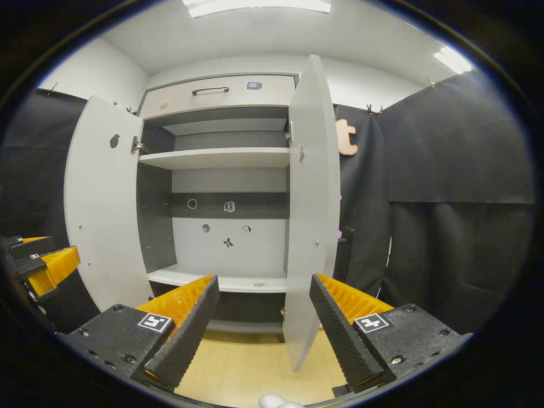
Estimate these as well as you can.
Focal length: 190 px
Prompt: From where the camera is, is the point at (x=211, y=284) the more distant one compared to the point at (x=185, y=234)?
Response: no

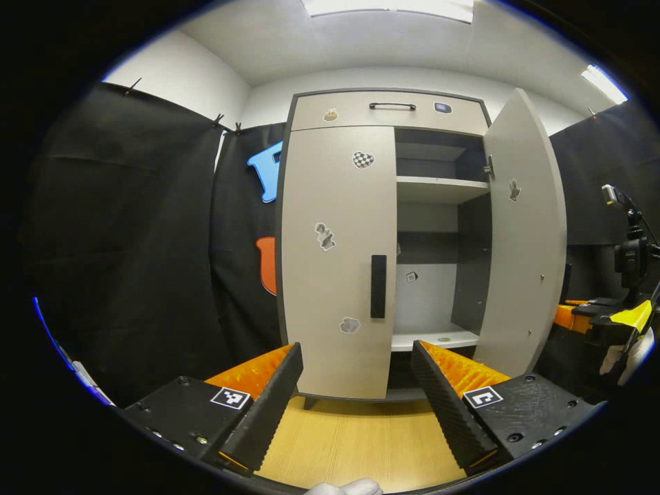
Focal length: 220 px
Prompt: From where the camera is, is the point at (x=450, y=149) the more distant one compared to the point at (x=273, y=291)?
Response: no

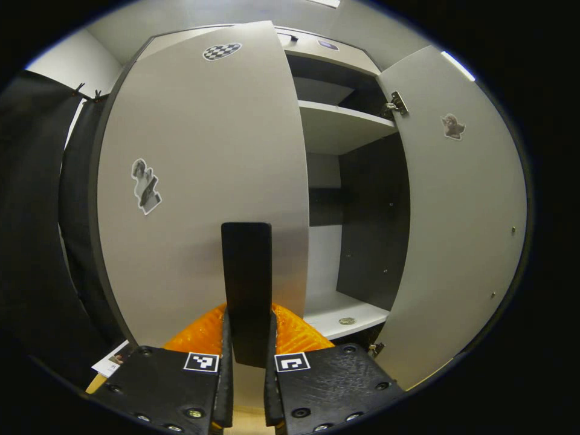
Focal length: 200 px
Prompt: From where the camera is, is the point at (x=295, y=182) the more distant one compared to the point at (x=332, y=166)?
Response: no

